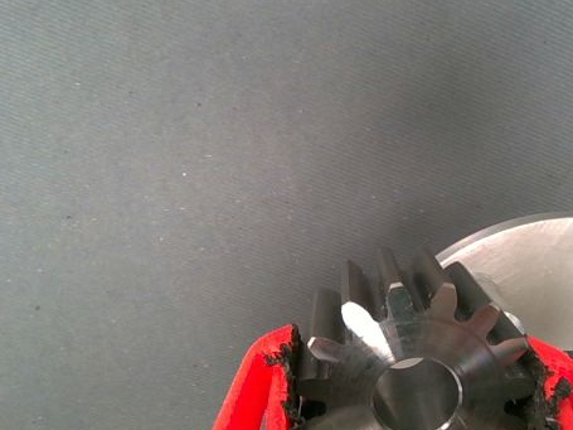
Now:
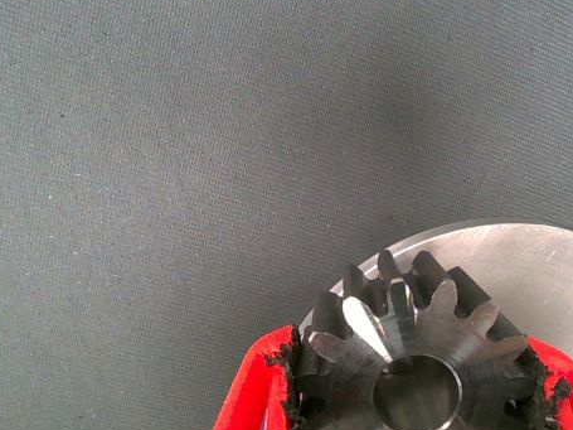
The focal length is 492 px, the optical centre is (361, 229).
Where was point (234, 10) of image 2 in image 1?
[351, 14]
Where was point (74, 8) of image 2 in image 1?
[216, 11]
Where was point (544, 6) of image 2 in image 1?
out of view
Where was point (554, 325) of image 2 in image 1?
out of view
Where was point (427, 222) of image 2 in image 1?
[514, 212]
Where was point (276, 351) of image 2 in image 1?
on the gripper
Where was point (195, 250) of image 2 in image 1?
[302, 226]
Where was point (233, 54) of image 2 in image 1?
[347, 54]
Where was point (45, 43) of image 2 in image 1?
[190, 41]
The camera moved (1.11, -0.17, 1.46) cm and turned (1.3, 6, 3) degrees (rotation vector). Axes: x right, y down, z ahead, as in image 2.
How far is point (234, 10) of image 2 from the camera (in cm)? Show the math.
In image 1: (351, 14)
Lens distortion: small
Corrected for the turn = (351, 14) rotated by (-1.3, -6, -3) degrees = (289, 28)
Disparity in x = 289 - 234 = 55 px
Pixels from centre = 289 - 361 = -72 px
Depth = (focal length * move right - pixels from centre * move ahead) / disparity = (492 * 1.11 - (-72) * 1.46) / 55 = (546.12 - (-105.12)) / 55 = 651.24 / 55 = 11.8 cm
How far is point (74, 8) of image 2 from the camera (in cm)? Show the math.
In image 1: (216, 11)
Lens distortion: small
Corrected for the turn = (216, 11) rotated by (-1.3, -6, -3) degrees = (148, 26)
Disparity in x = 148 - 74 = 74 px
Pixels from centre = 148 - 361 = -213 px
Depth = (focal length * move right - pixels from centre * move ahead) / disparity = (492 * 1.11 - (-213) * 1.46) / 74 = (546.12 - (-310.98)) / 74 = 857.1 / 74 = 11.6 cm
